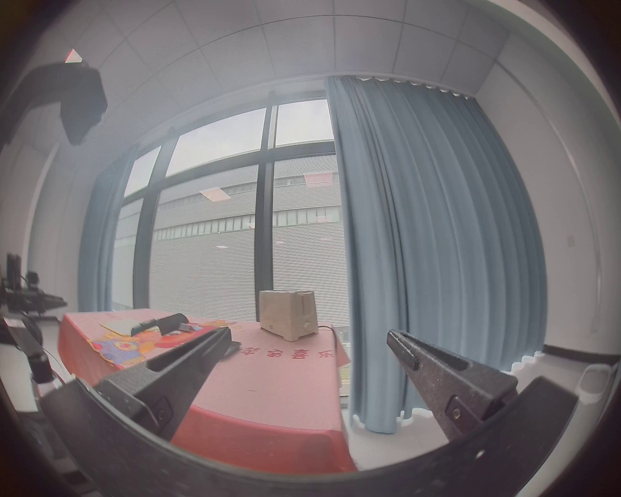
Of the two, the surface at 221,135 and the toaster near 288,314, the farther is the surface at 221,135.
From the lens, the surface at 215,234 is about 122 cm away.
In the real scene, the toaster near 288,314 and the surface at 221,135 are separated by 181 cm, point to point.
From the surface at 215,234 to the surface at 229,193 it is 35 cm.
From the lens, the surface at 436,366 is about 5 cm away.
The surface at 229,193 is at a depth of 125 cm.
